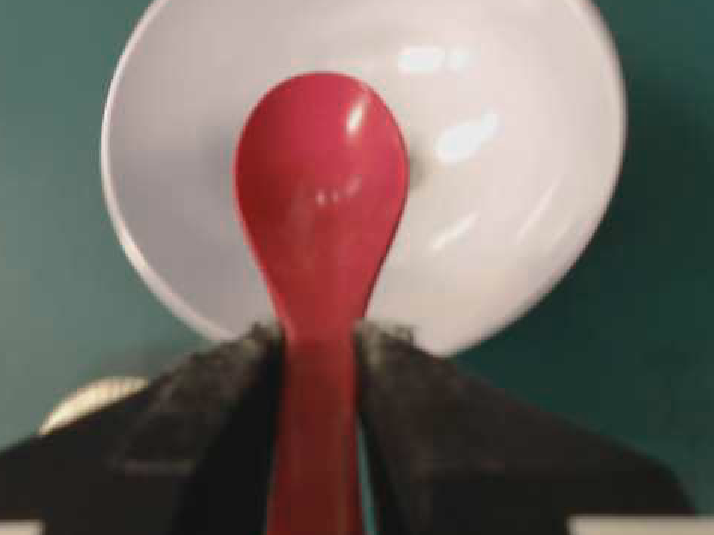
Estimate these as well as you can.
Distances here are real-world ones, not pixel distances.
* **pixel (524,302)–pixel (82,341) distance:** 6.7 in
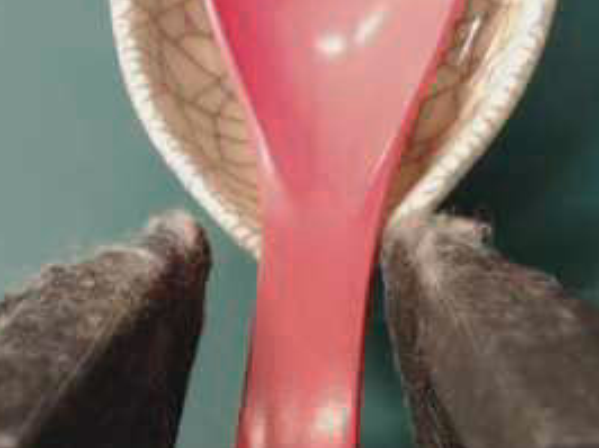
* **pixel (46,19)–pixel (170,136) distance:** 2.3 in
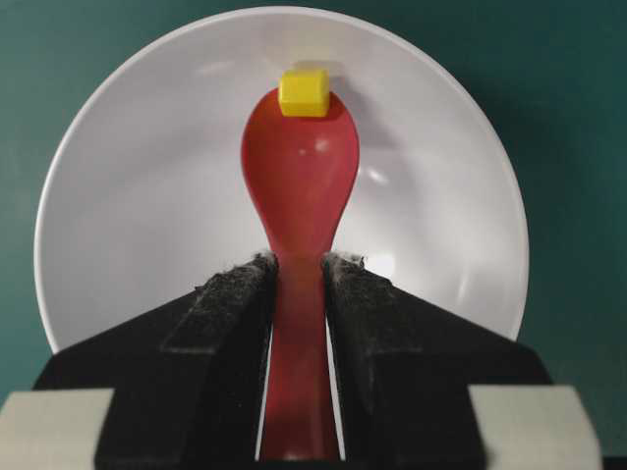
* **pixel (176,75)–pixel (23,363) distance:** 6.0 in
